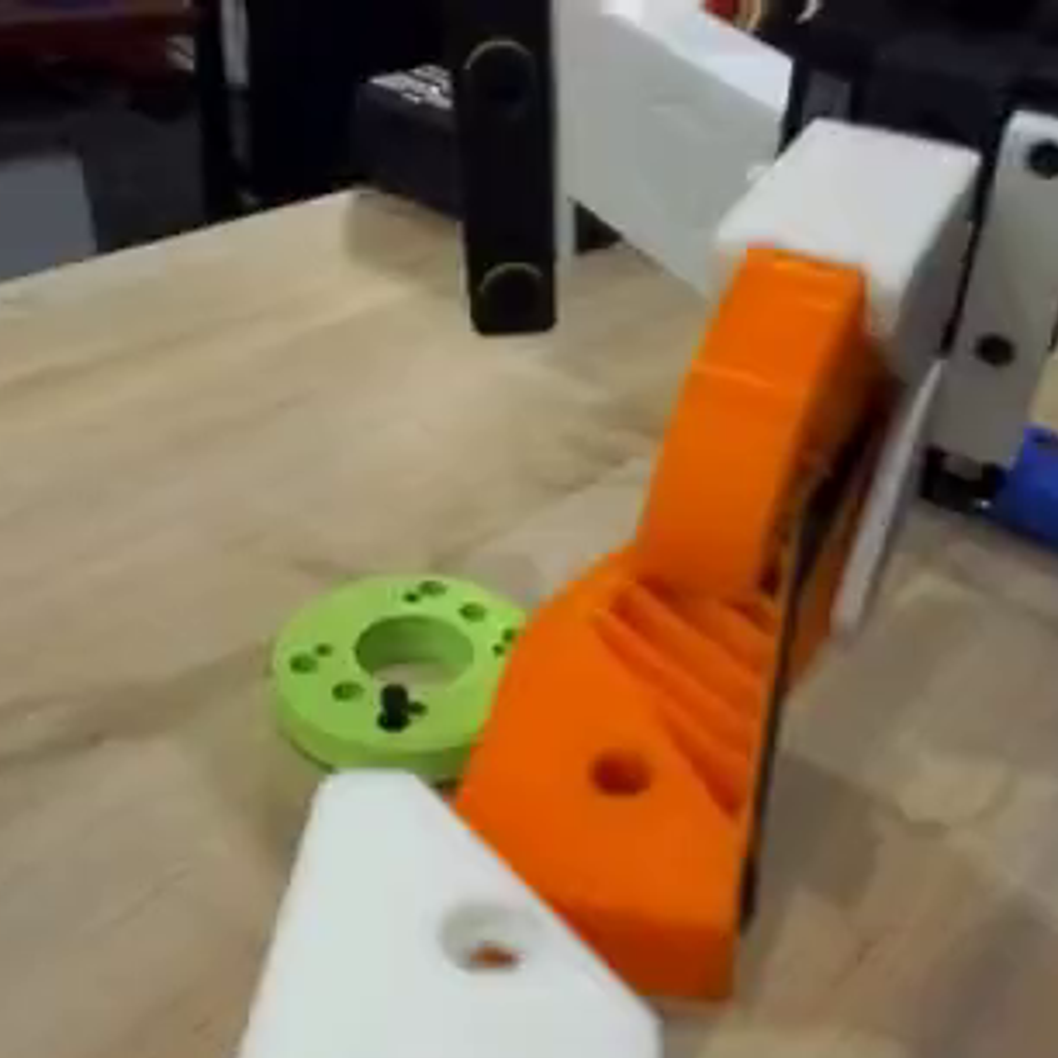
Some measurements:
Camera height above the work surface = 0.284 m
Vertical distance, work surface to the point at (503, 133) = 0.178 m
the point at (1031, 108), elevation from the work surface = 0.230 m
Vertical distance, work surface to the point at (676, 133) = 0.195 m
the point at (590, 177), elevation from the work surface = 0.173 m
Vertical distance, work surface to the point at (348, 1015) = 0.213 m
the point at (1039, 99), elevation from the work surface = 0.231 m
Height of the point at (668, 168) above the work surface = 0.186 m
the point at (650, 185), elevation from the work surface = 0.179 m
